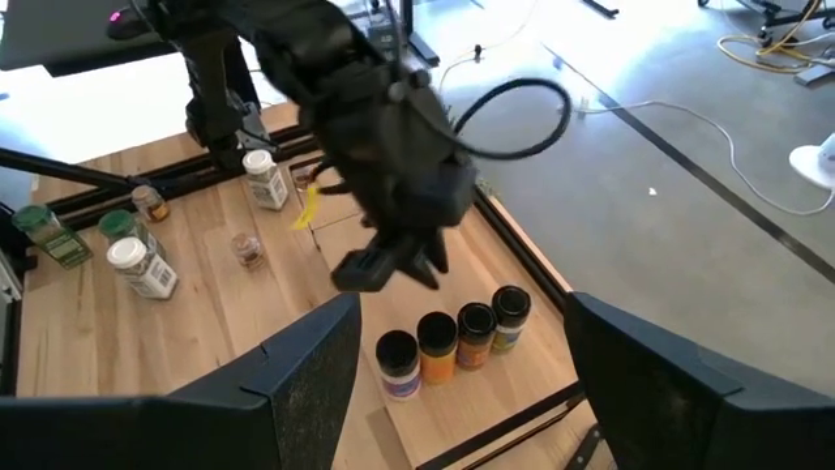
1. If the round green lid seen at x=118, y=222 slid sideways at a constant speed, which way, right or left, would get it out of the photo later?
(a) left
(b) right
b
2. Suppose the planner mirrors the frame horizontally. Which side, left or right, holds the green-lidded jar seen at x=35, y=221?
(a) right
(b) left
a
